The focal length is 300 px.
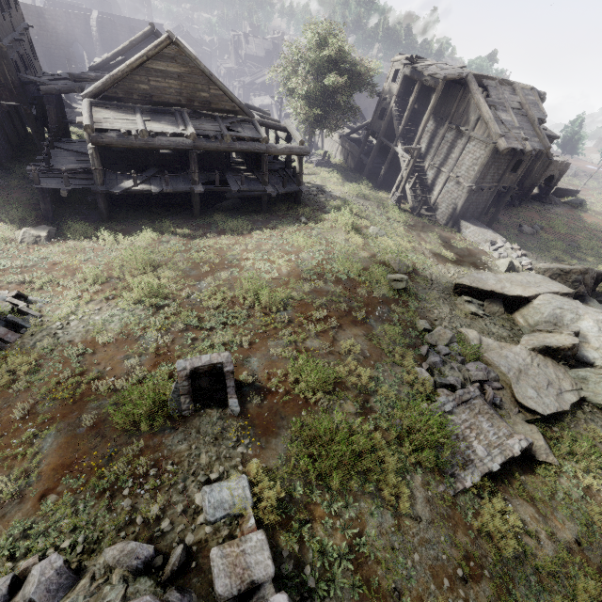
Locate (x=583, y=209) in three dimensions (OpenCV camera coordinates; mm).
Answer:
(36066, -11702, 38406)

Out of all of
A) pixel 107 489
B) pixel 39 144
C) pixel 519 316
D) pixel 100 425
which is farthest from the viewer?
pixel 39 144

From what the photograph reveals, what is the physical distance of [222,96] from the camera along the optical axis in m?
17.0

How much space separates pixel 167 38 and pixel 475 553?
871 inches

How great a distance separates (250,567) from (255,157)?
20.4 meters

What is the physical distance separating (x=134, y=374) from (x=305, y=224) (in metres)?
12.5

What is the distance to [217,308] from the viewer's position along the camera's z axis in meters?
11.2

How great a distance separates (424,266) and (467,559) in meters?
13.6

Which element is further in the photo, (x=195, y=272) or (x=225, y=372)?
(x=195, y=272)

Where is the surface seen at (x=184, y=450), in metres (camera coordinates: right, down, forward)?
(-2.56, 3.29, 6.64)

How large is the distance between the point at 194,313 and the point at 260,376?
377cm

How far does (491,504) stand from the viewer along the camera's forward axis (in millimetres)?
6969

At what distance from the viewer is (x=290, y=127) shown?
1902 cm

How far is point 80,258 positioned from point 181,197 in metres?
7.79

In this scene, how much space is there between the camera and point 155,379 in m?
7.51

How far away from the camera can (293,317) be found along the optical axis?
10.9m

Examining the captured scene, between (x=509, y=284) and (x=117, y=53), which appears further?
(x=117, y=53)

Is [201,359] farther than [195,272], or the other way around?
[195,272]

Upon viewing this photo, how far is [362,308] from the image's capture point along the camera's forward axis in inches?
471

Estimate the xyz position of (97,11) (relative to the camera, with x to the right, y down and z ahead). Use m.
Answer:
(-29.30, -41.62, 43.31)

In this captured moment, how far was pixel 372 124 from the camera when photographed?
2855 centimetres

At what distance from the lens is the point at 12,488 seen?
5965mm

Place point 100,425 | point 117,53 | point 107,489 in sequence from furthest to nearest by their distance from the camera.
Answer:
1. point 117,53
2. point 100,425
3. point 107,489
